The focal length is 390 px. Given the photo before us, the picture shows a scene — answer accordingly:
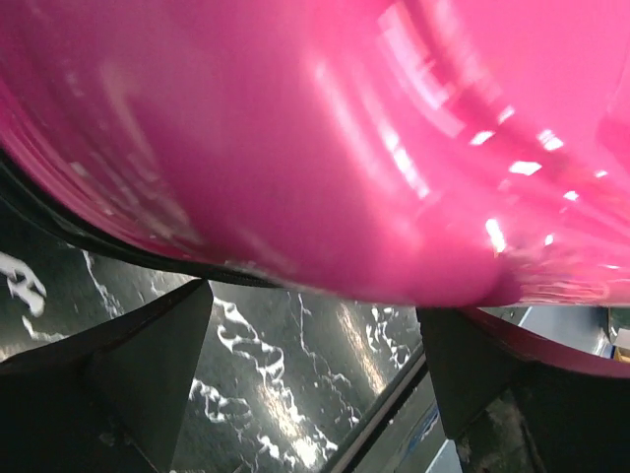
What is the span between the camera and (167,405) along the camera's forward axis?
109mm

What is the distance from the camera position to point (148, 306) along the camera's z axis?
11.0cm

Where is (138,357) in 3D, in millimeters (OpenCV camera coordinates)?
(-42, 28, 91)

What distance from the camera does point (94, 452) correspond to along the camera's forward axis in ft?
0.25

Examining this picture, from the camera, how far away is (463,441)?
10.4 centimetres

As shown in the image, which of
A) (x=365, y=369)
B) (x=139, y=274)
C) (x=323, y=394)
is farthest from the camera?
(x=365, y=369)

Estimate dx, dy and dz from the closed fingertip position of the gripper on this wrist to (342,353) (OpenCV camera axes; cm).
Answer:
(2.6, 8.9, 21.9)

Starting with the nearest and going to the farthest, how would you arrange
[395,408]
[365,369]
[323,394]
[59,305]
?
[59,305]
[323,394]
[365,369]
[395,408]

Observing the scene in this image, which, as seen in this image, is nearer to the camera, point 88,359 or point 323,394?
point 88,359

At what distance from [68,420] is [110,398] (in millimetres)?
13

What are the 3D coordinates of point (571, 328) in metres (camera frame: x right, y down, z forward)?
(0.539, 0.187, 0.802)

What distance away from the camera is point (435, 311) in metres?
0.13

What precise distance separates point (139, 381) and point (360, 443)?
373 mm

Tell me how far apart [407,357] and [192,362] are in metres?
0.35

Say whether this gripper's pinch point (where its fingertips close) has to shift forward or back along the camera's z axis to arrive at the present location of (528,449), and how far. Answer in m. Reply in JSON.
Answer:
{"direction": "back", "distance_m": 0.076}

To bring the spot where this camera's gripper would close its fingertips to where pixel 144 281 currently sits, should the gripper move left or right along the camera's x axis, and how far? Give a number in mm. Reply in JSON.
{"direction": "left", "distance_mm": 108}

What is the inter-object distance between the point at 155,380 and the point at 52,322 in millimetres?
155

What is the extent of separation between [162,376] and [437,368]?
84 millimetres

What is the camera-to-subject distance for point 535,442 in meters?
0.07

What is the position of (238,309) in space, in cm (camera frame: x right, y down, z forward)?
(-5.9, 5.3, 29.0)

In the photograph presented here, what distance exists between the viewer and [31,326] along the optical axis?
0.680 feet

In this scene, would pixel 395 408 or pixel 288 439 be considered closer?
pixel 288 439

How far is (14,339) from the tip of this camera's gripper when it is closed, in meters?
0.17

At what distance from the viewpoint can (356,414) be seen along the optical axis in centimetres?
39.3

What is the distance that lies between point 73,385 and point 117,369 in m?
0.01

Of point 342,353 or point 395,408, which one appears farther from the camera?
point 395,408

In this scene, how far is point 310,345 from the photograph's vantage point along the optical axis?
13.41 inches
